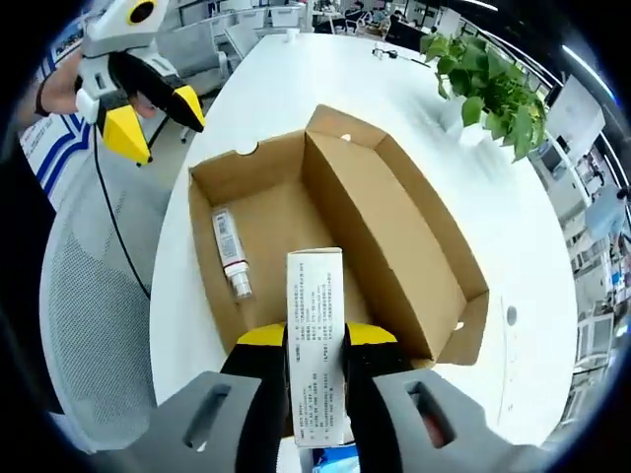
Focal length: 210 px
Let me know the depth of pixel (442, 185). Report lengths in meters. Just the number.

0.335

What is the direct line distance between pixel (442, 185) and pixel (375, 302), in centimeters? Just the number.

26.8

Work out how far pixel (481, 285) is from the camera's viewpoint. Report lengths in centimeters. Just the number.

21.1

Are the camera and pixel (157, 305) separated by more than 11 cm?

Yes.

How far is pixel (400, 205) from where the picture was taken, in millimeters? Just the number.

253

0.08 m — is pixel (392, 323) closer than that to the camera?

No.

